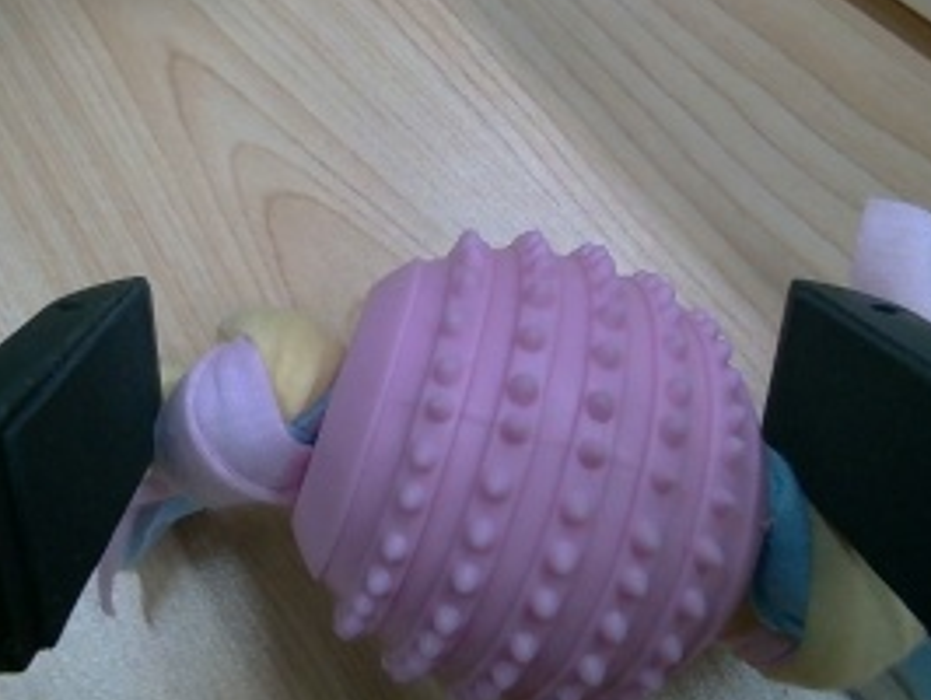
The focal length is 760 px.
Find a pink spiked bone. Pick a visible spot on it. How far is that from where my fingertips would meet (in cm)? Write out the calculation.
Where the fingertips would meet: at (461, 338), depth: about 11.2 cm
Pink spiked bone: at (530, 498), depth: about 7.1 cm
Forward = object depth - fingertip depth = 7.1 - 11.2 = -4.1 cm
Right of the fingertips: about 0.3 cm
Down from the fingertips: about 1.3 cm
Distance = sqrt(forward^2 + right^2 + down^2) = sqrt((-4.1)^2 + 0.3^2 + 1.3^2) = 4.3 cm
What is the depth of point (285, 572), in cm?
12.0
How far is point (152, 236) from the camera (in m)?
0.148
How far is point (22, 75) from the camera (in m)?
0.169
